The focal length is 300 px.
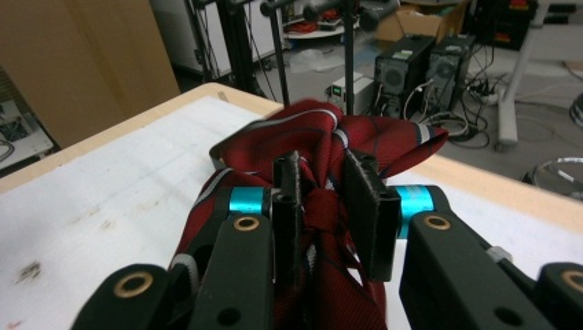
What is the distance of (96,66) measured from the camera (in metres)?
1.55

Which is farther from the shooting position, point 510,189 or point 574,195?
point 574,195

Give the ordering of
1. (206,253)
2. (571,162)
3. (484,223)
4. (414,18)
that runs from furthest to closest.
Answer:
(414,18) > (571,162) > (484,223) > (206,253)

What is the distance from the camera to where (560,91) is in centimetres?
171.1

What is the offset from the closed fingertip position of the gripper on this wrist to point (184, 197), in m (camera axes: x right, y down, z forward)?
(-0.134, 0.032, 0.240)

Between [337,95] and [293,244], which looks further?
[337,95]

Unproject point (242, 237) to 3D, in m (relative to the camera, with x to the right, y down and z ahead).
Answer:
(-0.010, 0.015, 0.063)

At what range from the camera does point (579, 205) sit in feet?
0.97

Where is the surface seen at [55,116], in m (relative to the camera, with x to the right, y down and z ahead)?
(-1.207, -0.248, 1.520)

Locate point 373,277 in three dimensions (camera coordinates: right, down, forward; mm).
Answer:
(23, 31, 82)

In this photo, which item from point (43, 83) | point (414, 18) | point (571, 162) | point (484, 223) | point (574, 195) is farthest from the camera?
point (414, 18)

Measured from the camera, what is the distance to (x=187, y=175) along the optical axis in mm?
384

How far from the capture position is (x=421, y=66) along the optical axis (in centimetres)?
148.4

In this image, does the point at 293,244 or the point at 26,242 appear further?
the point at 26,242

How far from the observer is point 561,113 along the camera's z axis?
60.66 inches

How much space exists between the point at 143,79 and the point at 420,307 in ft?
6.49

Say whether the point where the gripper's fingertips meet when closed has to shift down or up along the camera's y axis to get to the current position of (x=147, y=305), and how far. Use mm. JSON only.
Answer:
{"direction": "down", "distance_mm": 17}

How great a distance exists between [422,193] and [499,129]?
1.60 meters

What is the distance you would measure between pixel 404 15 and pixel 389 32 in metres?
0.18

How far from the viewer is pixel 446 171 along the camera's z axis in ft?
1.15

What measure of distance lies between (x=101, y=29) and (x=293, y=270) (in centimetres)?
186.6

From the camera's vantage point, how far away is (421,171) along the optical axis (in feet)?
1.15

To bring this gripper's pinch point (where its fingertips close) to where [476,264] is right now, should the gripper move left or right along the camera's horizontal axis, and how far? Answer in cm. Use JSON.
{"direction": "right", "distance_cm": 2.6}

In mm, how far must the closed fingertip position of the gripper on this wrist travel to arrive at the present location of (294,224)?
38

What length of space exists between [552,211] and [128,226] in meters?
0.43

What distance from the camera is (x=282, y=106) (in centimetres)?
52.0

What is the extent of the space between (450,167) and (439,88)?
1.37 metres
